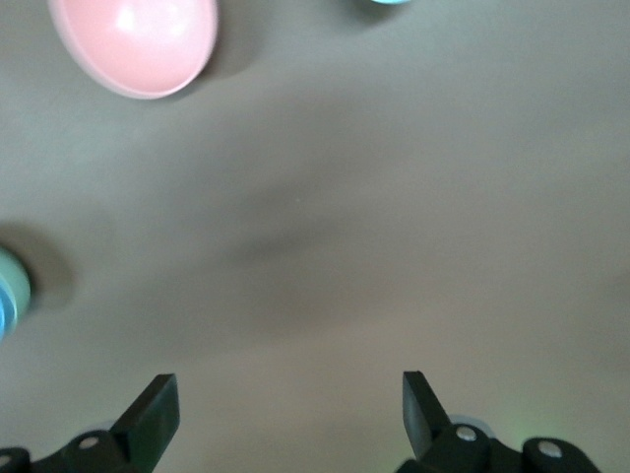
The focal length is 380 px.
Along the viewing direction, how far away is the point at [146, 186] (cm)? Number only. 44.1
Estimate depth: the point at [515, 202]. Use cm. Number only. 40.4
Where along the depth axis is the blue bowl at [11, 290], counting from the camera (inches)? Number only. 18.0
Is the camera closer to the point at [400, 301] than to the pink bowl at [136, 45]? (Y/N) N
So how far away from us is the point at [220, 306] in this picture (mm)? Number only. 506
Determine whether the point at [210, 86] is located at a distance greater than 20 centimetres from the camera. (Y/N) Y
